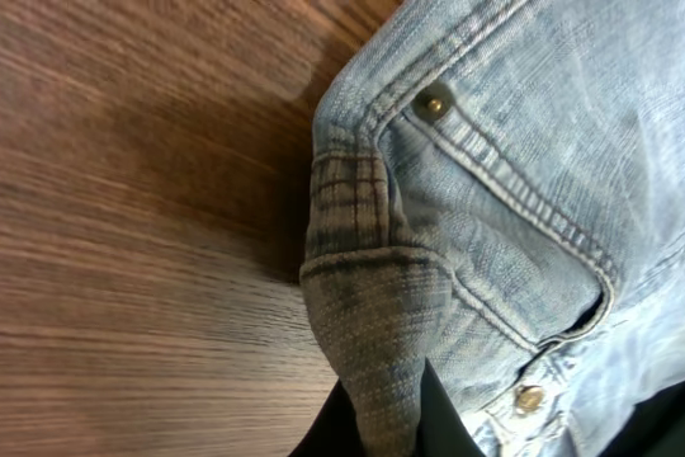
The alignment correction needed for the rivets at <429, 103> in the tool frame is 0.9 centimetres to the right and 5.7 centimetres up.
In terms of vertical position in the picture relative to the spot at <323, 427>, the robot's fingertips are further up.
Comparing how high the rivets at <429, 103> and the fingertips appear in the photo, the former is higher.
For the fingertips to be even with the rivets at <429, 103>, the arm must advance 2.6 centimetres.
